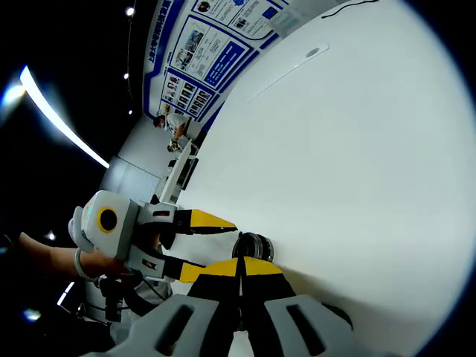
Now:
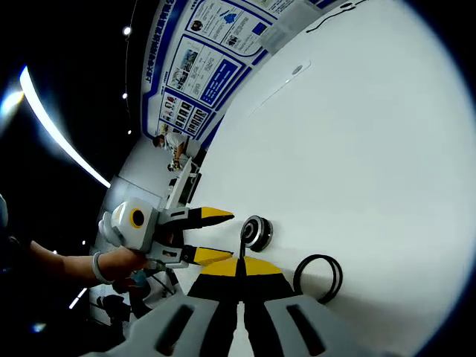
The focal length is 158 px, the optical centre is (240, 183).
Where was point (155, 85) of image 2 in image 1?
[157, 66]
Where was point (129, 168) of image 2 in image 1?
[129, 148]
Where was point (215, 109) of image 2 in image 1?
[219, 91]
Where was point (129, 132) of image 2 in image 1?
[130, 112]
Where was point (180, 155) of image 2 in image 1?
[180, 136]
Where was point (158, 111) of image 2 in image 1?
[160, 92]
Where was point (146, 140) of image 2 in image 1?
[147, 120]
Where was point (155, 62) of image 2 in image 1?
[159, 43]
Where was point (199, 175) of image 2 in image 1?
[196, 160]
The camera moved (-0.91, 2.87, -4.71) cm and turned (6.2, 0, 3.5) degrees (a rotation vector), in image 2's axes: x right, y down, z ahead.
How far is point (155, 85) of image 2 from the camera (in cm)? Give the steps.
In image 1: (157, 66)
Lens distortion: too large to triangulate
Estimated depth ≈ 225.2 cm
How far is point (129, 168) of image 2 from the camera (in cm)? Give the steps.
In image 1: (129, 148)
Lens distortion: too large to triangulate
Estimated depth ≈ 372.1 cm
